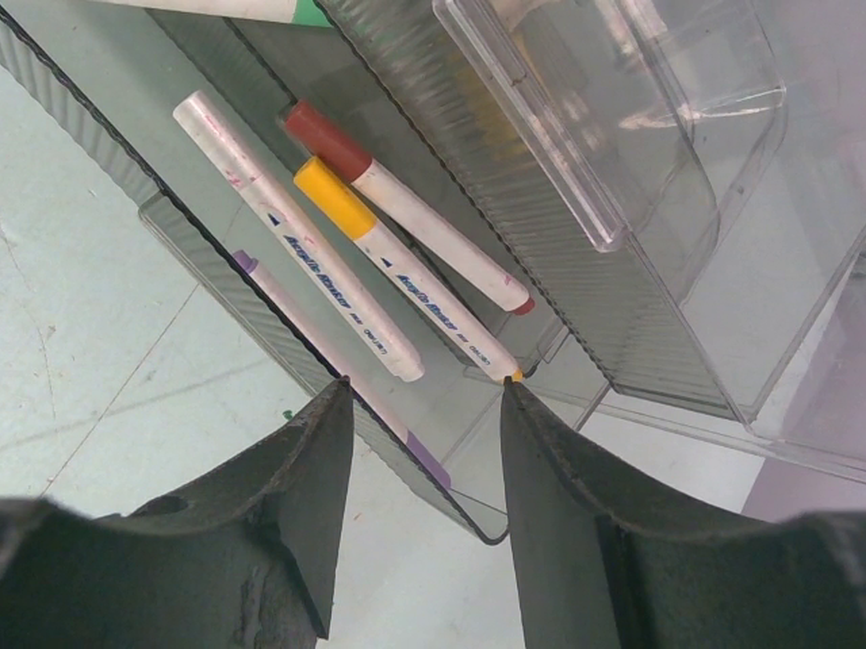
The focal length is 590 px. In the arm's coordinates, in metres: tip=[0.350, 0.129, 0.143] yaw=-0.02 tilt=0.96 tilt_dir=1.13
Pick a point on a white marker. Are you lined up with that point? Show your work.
White marker: pixel (202, 122)
Where the gripper would land, going straight down: (278, 349)
Gap right in the image ≈ -0.044 m
Gap up in the image ≈ 0.076 m
Image right, in the arm's axes = (cos(yaw), sin(yaw)) = (cos(-0.02), sin(-0.02)) = (1.000, -0.020)
Image up, in the arm's axes = (-sin(yaw), cos(yaw)) = (0.020, 1.000)
Move = gap right * image right + gap up * image up = -0.044 * (1.000, -0.020) + 0.076 * (0.020, 1.000) = (-0.042, 0.077) m
Goal = tip + move = (0.350, 0.129) + (-0.042, 0.077) = (0.308, 0.206) m
Length of the move = sqrt((-0.042)^2 + 0.077^2) = 0.088 m
Lined up (within 0.02 m)? 0.088 >= 0.02, so no
